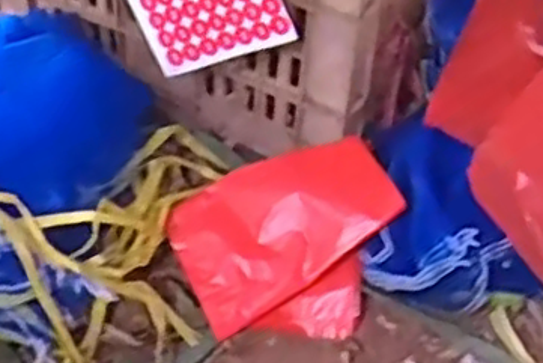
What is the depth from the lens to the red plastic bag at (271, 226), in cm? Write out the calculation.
Opposite edges: (182, 270), (402, 198)
Actual span parallel to the image plane ≈ 22.8 cm
Apparent span = √((402 - 182)² + (270 - 198)²) = 231 px
Focal length ≈ 900 px
Depth = focal length · actual span / apparent span = 900 · 22.8 / 231 = 88.8 cm
